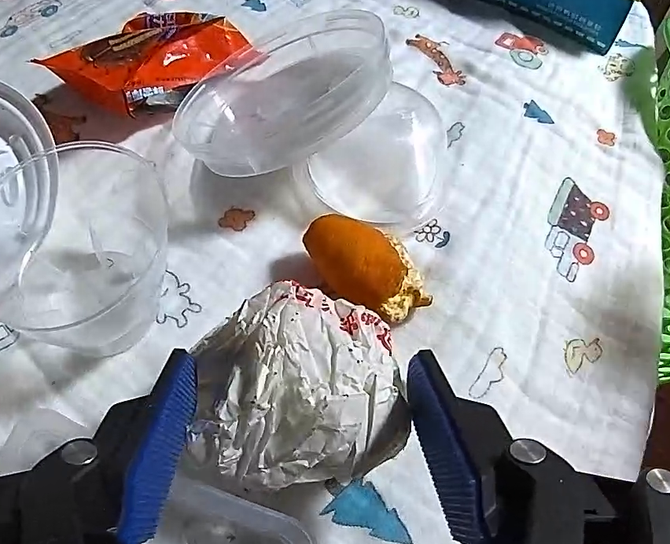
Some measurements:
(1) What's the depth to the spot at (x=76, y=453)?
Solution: 7.4 cm
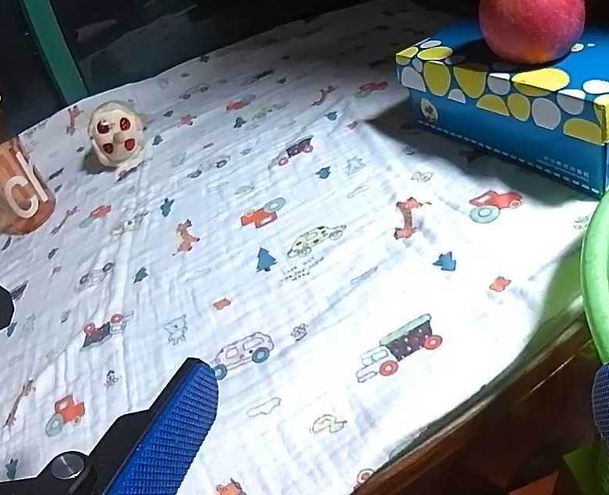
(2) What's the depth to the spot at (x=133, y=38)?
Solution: 75.9 cm
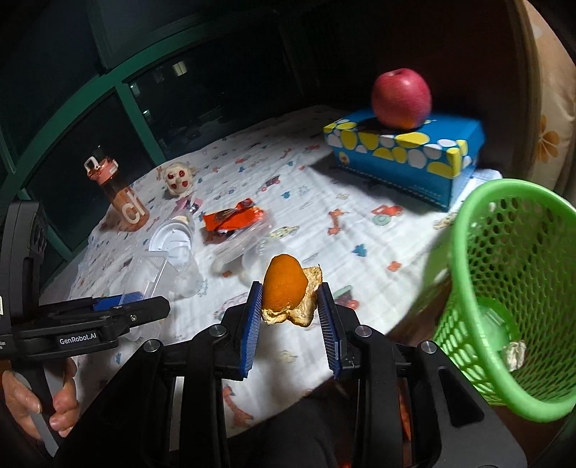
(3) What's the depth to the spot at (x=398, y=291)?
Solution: 18.5 cm
